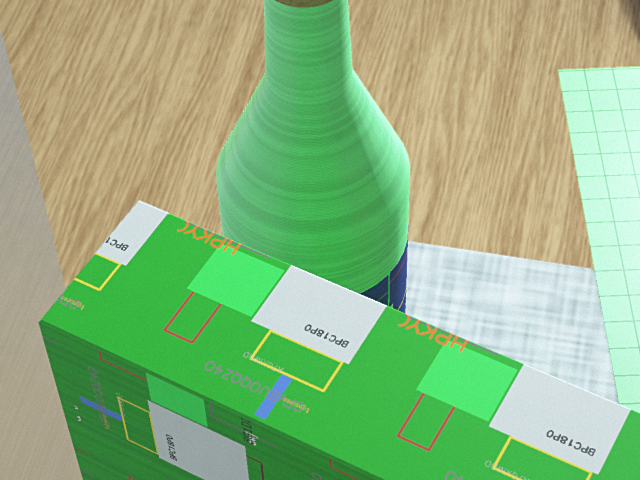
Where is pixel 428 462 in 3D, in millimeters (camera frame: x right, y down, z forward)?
(28, 58, 394)

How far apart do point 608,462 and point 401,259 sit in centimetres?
23.0

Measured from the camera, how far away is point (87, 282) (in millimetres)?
435

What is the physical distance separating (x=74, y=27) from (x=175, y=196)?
364 millimetres

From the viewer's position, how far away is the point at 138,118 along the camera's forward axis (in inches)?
81.32

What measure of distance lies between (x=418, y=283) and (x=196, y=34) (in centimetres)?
142.9

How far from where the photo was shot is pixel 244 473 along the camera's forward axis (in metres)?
0.43

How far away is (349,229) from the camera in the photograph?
0.57 metres

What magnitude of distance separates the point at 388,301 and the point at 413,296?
16.8cm

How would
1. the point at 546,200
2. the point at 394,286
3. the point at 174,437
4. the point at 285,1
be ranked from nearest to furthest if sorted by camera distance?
the point at 174,437, the point at 285,1, the point at 394,286, the point at 546,200

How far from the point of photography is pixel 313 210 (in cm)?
56.4

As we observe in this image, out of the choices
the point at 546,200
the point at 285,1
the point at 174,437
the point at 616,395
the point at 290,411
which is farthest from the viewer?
the point at 546,200

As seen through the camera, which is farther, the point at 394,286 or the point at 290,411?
the point at 394,286

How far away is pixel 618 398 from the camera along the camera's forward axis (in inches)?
29.29

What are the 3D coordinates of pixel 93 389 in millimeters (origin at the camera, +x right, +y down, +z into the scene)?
(-66, 43, 440)

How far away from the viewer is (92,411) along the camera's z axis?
45.2 cm

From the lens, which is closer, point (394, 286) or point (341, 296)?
point (341, 296)

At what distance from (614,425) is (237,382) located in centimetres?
10.1

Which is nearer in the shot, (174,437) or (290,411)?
(290,411)

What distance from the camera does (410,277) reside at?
79.5 centimetres

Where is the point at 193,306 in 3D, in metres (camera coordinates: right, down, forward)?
(-0.036, 0.019, 0.428)

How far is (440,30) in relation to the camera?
2161 millimetres

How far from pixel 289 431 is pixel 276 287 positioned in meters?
0.05
